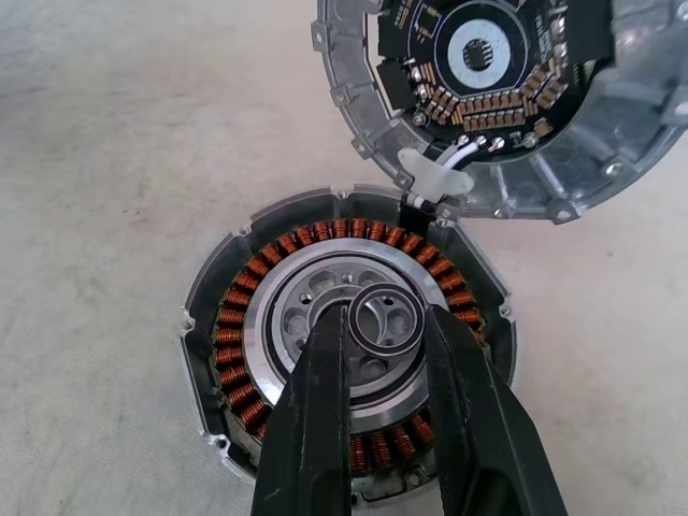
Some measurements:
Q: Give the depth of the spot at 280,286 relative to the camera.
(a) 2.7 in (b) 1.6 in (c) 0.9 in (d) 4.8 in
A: (d)
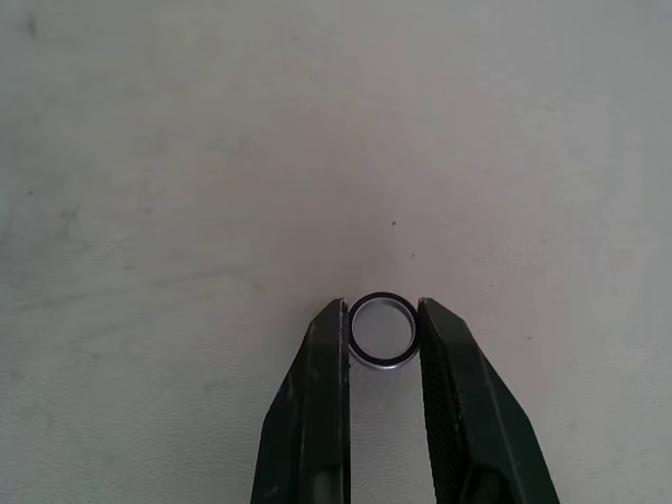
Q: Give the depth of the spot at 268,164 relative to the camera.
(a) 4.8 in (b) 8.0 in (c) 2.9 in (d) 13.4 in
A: (a)
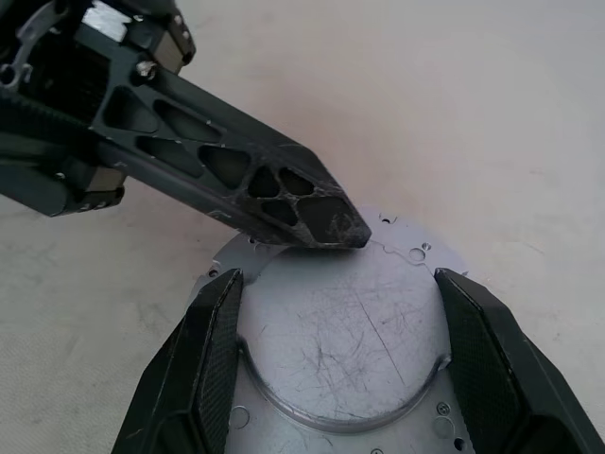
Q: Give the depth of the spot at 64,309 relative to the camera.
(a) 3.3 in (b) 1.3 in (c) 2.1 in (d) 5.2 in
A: (d)
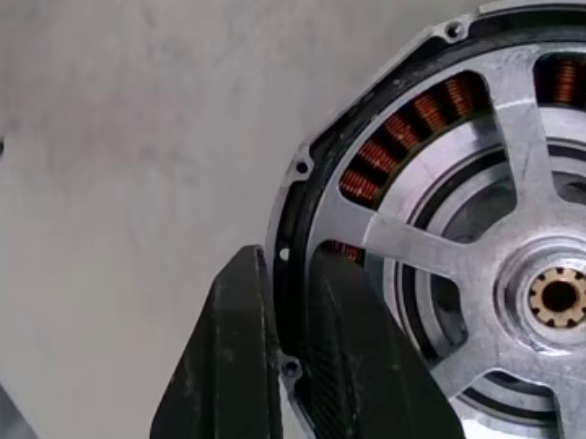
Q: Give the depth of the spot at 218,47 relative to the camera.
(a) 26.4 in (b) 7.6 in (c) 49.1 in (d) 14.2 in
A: (b)
